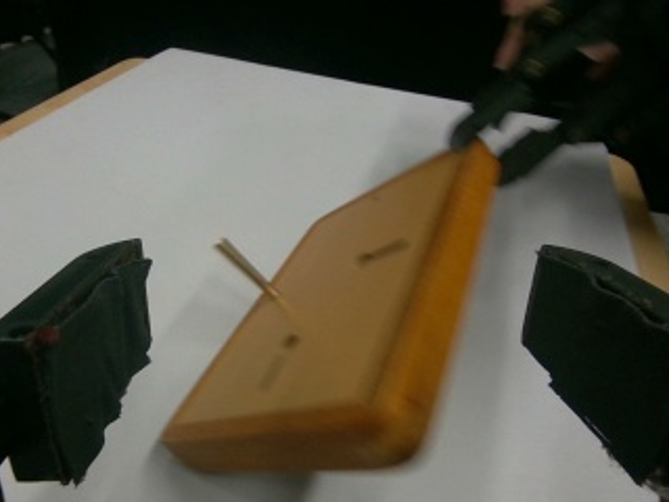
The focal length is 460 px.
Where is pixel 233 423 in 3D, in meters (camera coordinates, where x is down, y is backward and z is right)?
(0.058, -0.149, -0.034)

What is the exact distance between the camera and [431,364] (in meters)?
0.128

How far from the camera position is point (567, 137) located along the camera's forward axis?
0.234 metres

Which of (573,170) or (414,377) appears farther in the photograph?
(573,170)

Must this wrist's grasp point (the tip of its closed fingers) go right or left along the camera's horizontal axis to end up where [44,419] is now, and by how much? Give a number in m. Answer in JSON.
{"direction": "left", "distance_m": 0.042}

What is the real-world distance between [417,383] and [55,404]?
86 mm

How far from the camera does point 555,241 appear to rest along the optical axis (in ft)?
1.116

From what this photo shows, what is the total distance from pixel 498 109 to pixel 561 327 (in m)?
0.158

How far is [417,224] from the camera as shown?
0.602 ft

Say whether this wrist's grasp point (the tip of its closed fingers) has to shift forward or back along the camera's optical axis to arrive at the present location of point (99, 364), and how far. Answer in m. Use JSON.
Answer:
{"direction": "back", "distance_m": 0.038}

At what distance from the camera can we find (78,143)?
0.373m

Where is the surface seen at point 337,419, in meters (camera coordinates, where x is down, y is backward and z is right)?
(0.044, -0.119, 0.001)

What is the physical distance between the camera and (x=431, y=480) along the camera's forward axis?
20.1 centimetres

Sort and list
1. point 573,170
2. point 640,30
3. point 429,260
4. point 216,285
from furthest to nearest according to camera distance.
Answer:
point 573,170
point 216,285
point 640,30
point 429,260

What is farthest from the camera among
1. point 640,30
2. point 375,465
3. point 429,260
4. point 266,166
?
point 266,166

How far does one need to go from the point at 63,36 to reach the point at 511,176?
1379mm

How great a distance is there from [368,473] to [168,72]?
475 mm

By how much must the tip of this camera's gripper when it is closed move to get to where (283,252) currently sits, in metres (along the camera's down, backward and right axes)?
(-0.007, -0.184, -0.034)

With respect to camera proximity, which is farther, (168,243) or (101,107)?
(101,107)

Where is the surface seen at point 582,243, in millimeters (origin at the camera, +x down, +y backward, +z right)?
(-5, -341, 177)

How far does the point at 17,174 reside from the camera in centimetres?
33.1

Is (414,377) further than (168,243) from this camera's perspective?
No

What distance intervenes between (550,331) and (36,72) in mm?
2487

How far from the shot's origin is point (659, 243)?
0.372m

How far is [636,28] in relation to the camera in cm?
22.1

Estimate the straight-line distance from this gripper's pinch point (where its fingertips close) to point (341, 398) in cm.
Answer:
3.2
